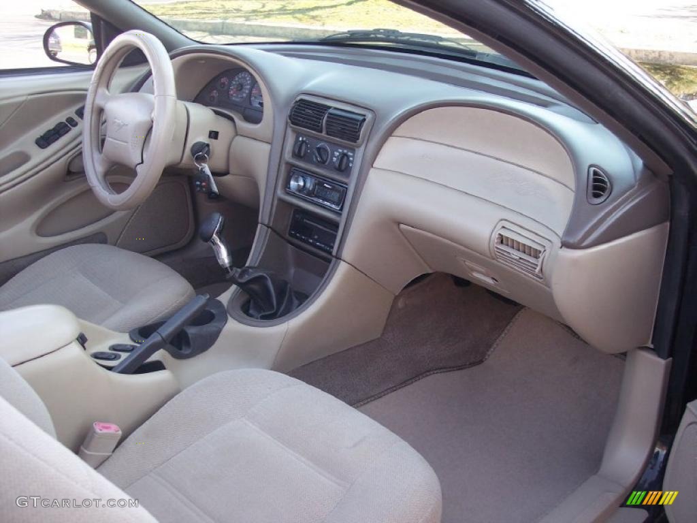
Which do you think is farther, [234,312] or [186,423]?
[234,312]

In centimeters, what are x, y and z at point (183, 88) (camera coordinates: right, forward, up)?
(-63, 280, 67)

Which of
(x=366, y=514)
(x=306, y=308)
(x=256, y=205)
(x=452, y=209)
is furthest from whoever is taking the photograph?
(x=256, y=205)

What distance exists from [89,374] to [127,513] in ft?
3.12

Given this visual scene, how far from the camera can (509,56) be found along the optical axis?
1.23m

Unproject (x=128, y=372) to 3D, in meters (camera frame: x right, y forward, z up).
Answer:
(-0.57, 1.88, -0.29)

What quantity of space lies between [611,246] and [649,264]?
0.44ft

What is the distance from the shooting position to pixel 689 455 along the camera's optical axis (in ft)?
5.45

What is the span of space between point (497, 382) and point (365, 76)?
44.1 inches

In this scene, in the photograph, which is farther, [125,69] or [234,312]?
[125,69]

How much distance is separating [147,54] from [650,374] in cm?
170

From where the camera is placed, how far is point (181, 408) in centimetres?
160

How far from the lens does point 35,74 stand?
2.83 m

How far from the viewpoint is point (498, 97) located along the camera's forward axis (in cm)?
190

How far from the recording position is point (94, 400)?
1588 mm

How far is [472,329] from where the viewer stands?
263 cm

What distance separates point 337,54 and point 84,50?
1.08 metres

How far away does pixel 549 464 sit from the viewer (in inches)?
85.6

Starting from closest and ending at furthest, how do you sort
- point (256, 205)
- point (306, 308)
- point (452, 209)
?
point (452, 209)
point (306, 308)
point (256, 205)

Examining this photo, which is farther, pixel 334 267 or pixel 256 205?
pixel 256 205

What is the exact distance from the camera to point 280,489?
1.39m

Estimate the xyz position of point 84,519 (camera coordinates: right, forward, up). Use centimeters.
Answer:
(-24, 66, -23)

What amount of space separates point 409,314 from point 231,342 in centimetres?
67
